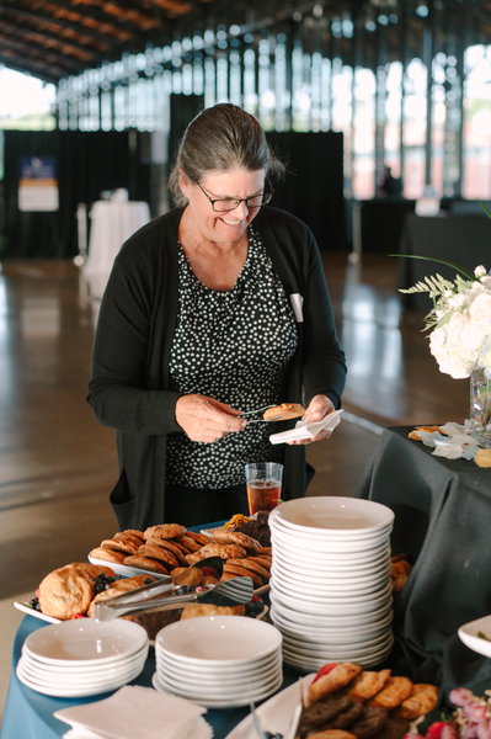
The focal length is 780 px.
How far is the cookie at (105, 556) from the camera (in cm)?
140.0
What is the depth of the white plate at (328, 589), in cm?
110.3
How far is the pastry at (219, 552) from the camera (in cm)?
136.6
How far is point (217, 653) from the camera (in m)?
1.006
